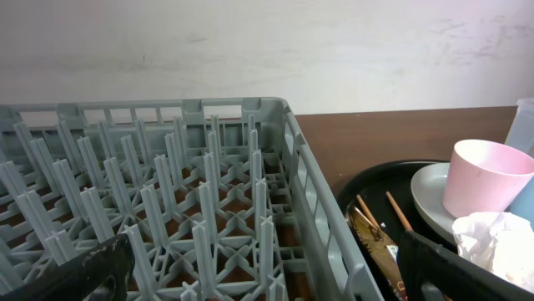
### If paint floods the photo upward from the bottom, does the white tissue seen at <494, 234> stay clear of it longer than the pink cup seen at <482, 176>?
no

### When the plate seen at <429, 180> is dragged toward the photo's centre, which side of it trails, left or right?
right

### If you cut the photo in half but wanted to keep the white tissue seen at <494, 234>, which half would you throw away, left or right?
left

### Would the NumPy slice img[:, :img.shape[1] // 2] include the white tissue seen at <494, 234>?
no

